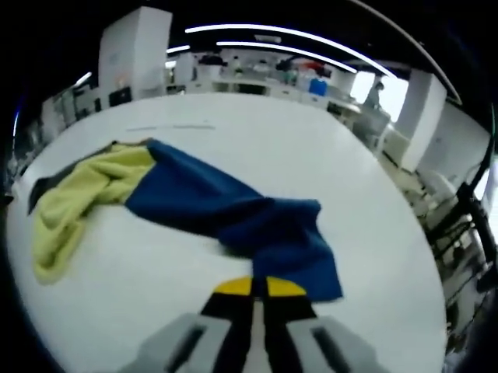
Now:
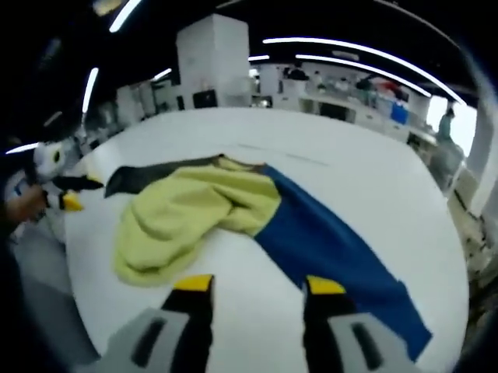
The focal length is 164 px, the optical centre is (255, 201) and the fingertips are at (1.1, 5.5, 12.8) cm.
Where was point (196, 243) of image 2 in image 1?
[78, 221]
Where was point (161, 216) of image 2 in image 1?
[53, 206]
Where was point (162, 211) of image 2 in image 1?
[54, 202]
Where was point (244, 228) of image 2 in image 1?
[117, 197]
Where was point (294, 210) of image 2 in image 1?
[170, 172]
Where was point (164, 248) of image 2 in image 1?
[54, 234]
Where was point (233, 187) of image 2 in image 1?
[111, 163]
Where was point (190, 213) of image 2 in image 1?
[72, 196]
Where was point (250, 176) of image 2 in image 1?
[130, 151]
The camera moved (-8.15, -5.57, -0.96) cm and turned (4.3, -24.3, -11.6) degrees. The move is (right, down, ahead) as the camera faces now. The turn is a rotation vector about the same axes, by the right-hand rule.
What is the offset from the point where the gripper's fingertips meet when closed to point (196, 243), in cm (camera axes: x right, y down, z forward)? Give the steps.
In image 1: (78, 221)
Lens distortion: too large to triangulate
Depth by eye ≈ 21.2 cm
Right of the camera ≈ -8.1 cm
Down from the camera ≈ 5.8 cm
Offset = (right, down, depth) - fingertips = (-8.1, 5.8, 21.2) - (1.1, 5.5, 12.8) = (-9.2, 0.3, 8.4) cm
Is that point where the fingertips would close? no
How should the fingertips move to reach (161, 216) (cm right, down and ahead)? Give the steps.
In image 1: (53, 206)
Lens distortion: too large to triangulate
Depth by eye ≈ 20.2 cm
Right of the camera ≈ -13.1 cm
Down from the camera ≈ 2.0 cm
Offset = (right, down, depth) - fingertips = (-13.1, 2.0, 20.2) - (1.1, 5.5, 12.8) = (-14.2, -3.5, 7.4) cm
Is that point where the fingertips would close? no
